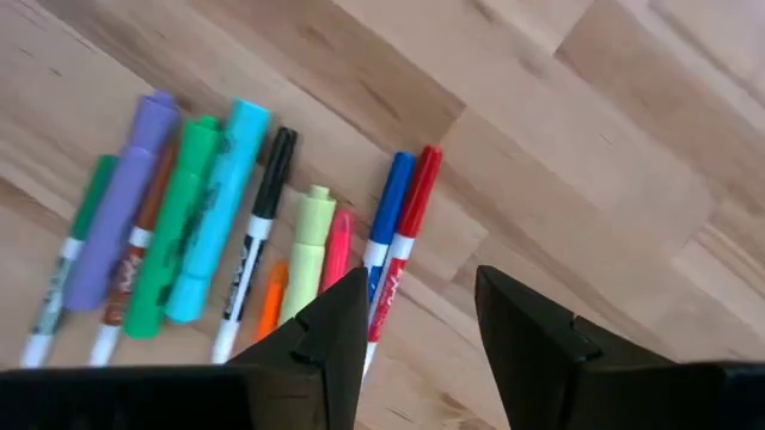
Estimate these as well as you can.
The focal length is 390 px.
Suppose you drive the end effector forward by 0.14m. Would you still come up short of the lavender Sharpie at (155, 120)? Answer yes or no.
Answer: no
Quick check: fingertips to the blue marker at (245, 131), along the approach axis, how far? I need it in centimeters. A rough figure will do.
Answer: 10cm
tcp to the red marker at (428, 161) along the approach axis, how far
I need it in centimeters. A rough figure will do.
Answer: 10cm
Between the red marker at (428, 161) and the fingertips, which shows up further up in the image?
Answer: the red marker at (428, 161)
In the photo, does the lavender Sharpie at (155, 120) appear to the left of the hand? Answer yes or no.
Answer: yes
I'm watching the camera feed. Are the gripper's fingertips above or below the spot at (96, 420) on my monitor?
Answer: above
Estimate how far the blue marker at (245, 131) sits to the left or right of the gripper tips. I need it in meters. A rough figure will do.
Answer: left 0.08m
